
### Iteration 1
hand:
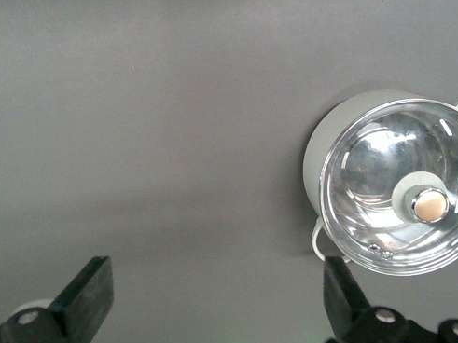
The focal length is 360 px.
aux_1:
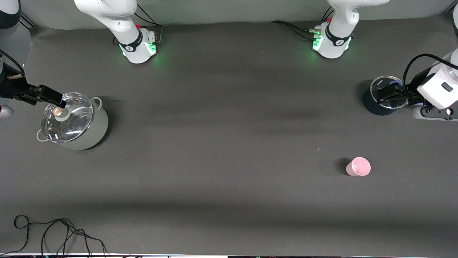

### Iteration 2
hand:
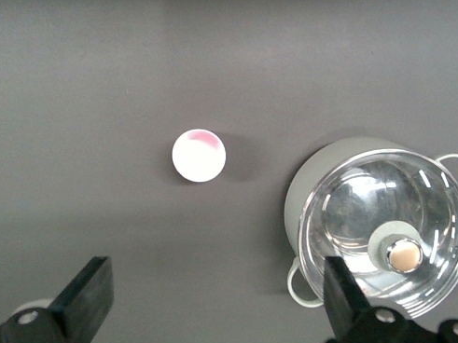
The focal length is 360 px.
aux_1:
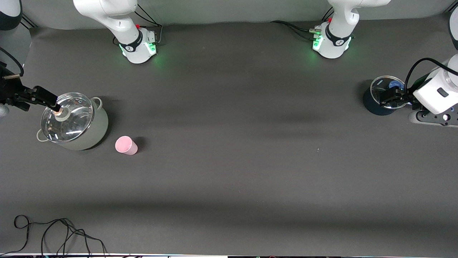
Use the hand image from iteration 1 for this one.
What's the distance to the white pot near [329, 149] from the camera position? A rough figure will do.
I'd say 474mm.
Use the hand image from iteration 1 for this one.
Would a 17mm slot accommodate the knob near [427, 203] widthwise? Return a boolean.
False
